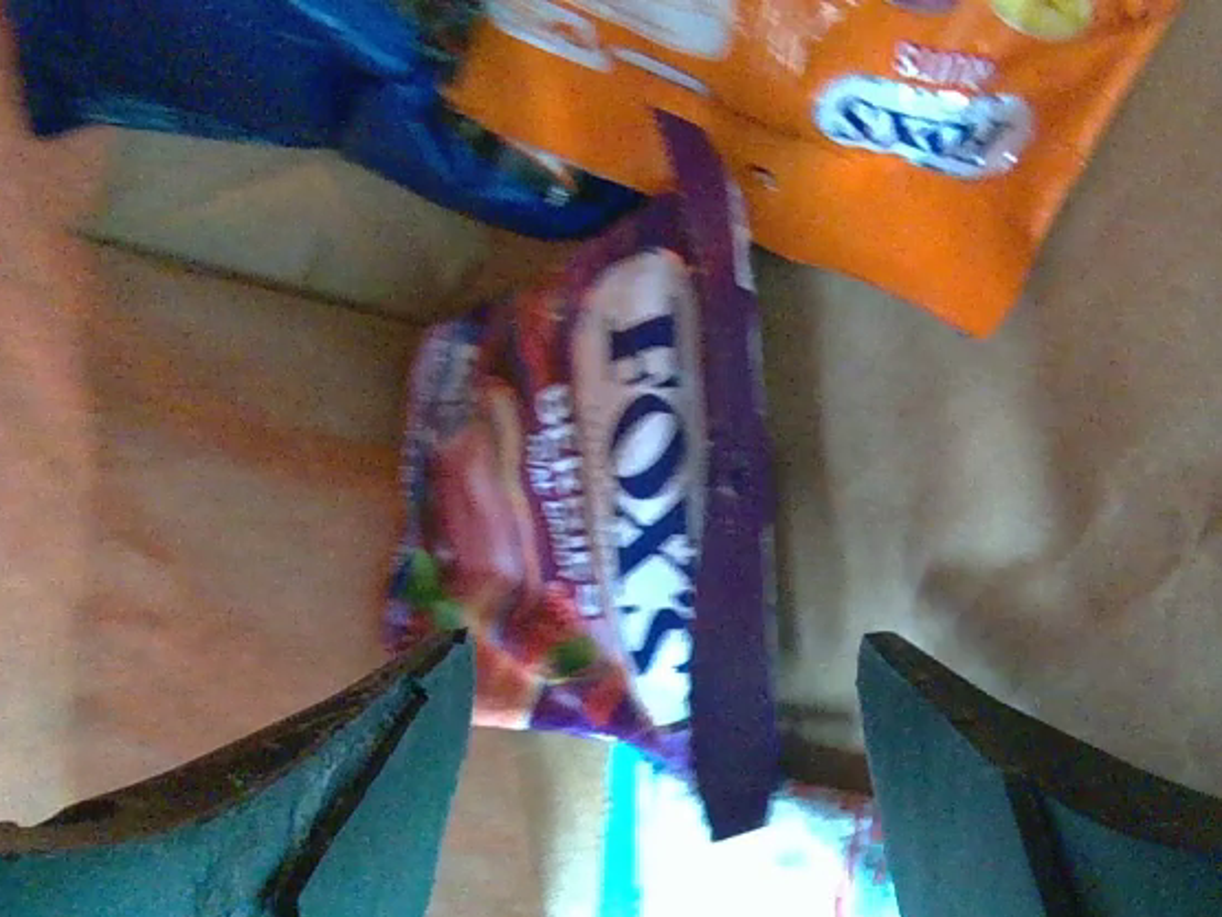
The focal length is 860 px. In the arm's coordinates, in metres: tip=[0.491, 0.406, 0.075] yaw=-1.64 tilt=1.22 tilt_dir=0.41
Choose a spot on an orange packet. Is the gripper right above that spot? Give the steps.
Orange packet: pixel (904, 141)
Spot straight below the gripper: (692, 651)
Gap right in the picture ≈ 0.029 m
Gap up in the picture ≈ 0.093 m
Picture right, in the arm's axes = (cos(yaw), sin(yaw)) = (cos(-1.64), sin(-1.64)) = (-0.069, -0.998)
Picture up, in the arm's axes = (-sin(yaw), cos(yaw)) = (0.998, -0.069)
Move = gap right * picture right + gap up * picture up = 0.029 * (-0.069, -0.998) + 0.093 * (0.998, -0.069) = (0.091, -0.035) m
Goal = tip + move = (0.491, 0.406) + (0.091, -0.035) = (0.582, 0.371) m
Length of the move = sqrt(0.091^2 + (-0.035)^2) = 0.097 m
Lined up (within 0.02 m)? 0.097 >= 0.02, so no
